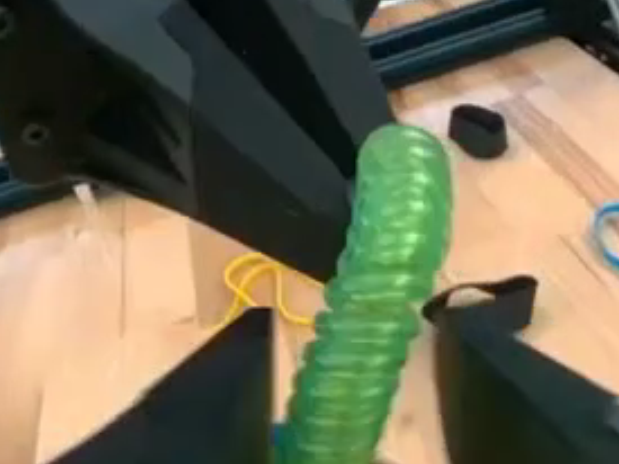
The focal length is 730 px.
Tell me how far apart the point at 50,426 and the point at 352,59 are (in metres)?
0.336

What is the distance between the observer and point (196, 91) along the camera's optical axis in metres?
0.104

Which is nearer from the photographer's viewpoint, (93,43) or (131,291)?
(93,43)

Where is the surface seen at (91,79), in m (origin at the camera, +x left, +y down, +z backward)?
(0.039, -0.027, -0.128)

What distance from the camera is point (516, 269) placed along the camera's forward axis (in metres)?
0.398

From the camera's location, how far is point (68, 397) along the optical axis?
399 millimetres

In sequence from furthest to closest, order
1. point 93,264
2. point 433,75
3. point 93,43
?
1. point 433,75
2. point 93,264
3. point 93,43

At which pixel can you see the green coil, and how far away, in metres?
[352, 343], 0.086 metres

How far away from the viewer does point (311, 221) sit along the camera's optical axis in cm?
10.2

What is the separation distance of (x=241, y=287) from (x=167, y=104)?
335 mm

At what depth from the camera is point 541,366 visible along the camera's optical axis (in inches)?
3.36

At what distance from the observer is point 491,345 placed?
9.1 centimetres

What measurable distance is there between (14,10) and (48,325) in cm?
37.3

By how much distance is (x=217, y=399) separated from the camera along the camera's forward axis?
7.4cm

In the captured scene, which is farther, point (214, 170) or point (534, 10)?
point (534, 10)

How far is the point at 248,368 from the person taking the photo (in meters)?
0.083

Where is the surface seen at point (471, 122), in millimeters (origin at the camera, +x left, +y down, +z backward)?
(-108, -73, -491)

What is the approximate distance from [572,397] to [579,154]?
421 mm
